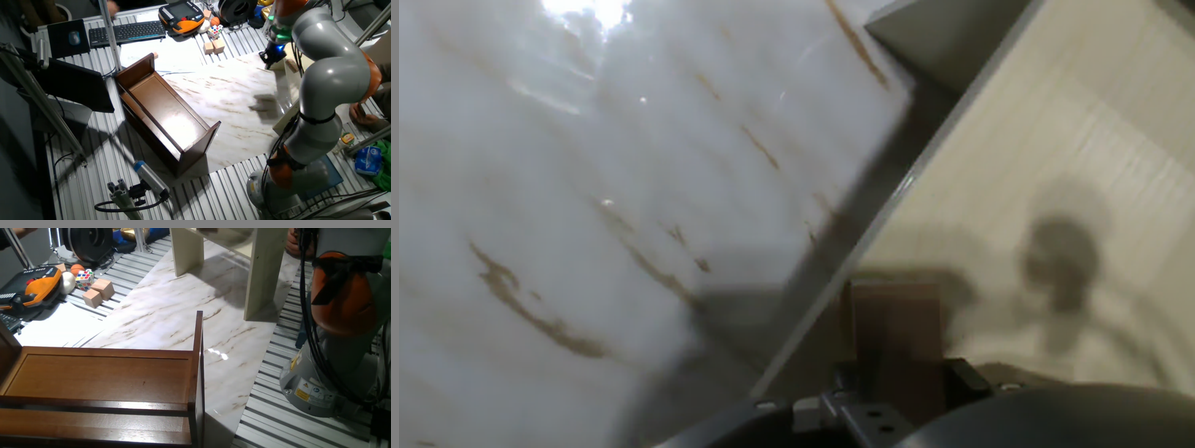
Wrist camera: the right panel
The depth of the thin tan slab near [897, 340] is 16.7 centimetres.
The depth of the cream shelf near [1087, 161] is 23.8 centimetres.
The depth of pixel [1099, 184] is 24.1 centimetres.
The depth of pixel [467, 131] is 44.0 centimetres.
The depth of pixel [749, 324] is 49.5 centimetres.
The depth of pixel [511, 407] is 47.0 centimetres.
